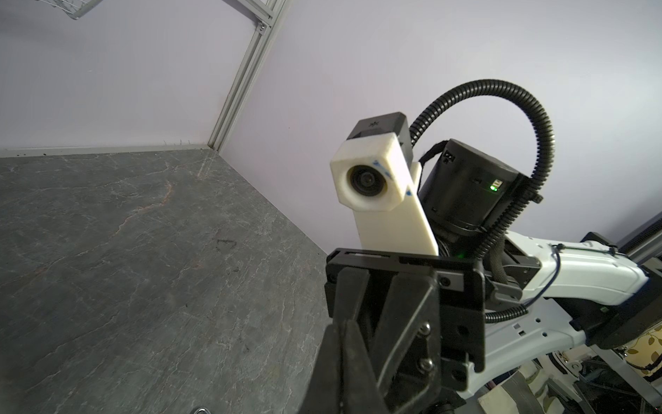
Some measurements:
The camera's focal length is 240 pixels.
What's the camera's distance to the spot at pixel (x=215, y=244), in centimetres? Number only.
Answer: 49.0
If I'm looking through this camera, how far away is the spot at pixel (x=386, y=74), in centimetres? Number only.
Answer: 60.7
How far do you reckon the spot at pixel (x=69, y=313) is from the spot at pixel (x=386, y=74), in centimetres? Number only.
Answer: 70.9
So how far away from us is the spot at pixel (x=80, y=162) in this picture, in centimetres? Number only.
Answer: 44.3
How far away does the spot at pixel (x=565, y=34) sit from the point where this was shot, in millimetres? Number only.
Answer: 487
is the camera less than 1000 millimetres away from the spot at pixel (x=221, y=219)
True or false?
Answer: True.
